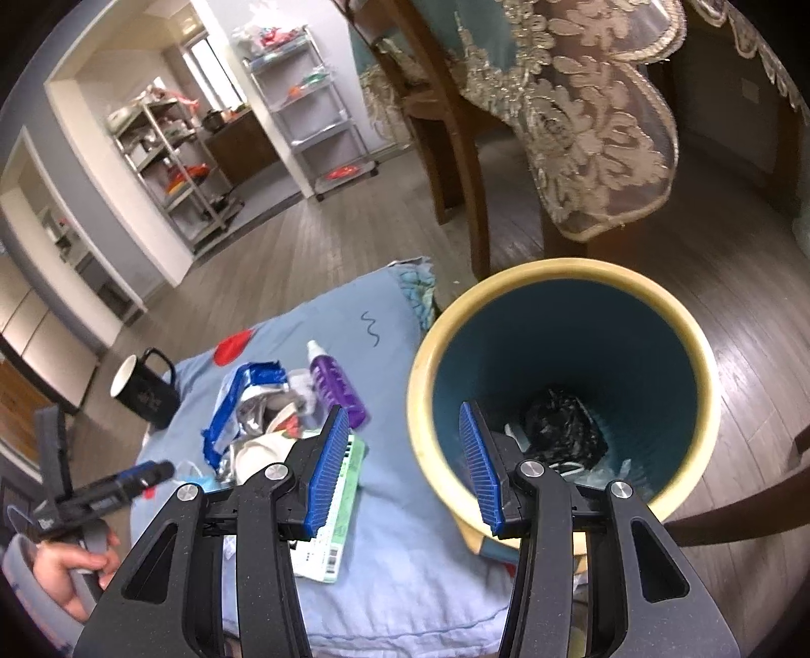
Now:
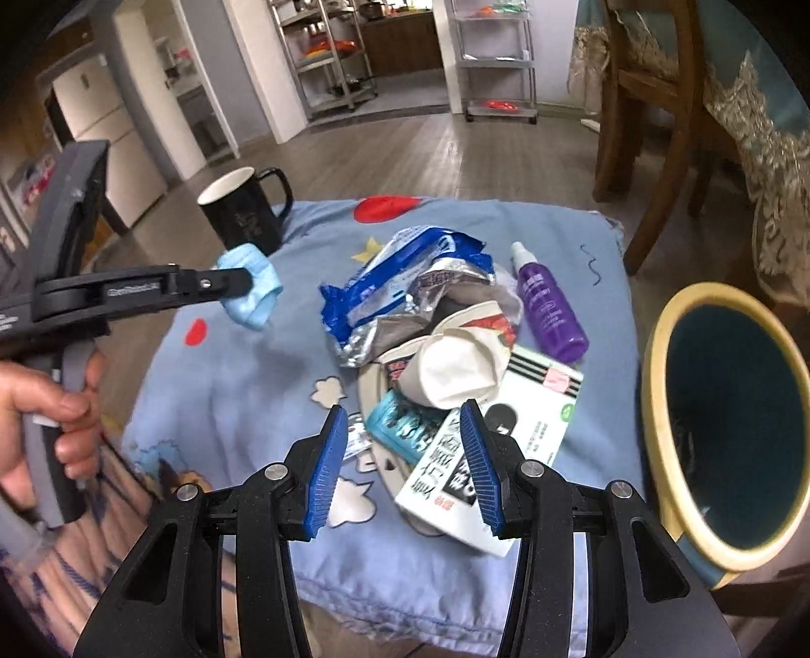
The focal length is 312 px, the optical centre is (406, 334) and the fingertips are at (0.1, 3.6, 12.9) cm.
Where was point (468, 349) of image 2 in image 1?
[262, 453]
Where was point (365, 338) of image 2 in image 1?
[230, 459]
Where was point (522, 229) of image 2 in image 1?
[319, 323]
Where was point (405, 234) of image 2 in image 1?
[228, 378]
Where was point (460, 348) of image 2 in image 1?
[258, 454]
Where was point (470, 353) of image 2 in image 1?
[263, 455]
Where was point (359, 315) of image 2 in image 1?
[224, 444]
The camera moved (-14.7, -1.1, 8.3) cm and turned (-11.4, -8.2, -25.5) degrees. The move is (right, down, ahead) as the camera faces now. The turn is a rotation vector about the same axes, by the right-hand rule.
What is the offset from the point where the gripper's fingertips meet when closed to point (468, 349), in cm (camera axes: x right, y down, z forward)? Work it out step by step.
Same point in image 1: (262, 453)
Lens distortion: too large to triangulate
Depth ≈ 17.9 cm
Right of the camera = (x − centre x) × depth ÷ focal length = (468 − 406) × 17.9 ÷ 312 = 3.6 cm
Down from the camera = (y − centre y) × depth ÷ focal length = (349 − 334) × 17.9 ÷ 312 = 0.9 cm
From the fingertips = (right, down, depth) − fingertips = (3.6, 0.9, 17.9) − (0.1, 3.6, 12.9) = (3.5, -2.7, 5.0) cm
Between the fingers? no
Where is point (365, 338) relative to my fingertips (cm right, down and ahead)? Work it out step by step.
Same point in image 1: (230, 459)
Lens distortion: too large to triangulate
Depth ≈ 24.0 cm
Right of the camera = (x − centre x) × depth ÷ focal length = (365 − 406) × 24.0 ÷ 312 = -3.2 cm
Down from the camera = (y − centre y) × depth ÷ focal length = (338 − 334) × 24.0 ÷ 312 = 0.3 cm
From the fingertips = (right, down, depth) − fingertips = (-3.2, 0.3, 24.0) − (0.1, 3.6, 12.9) = (-3.3, -3.3, 11.1) cm
Between the fingers? no
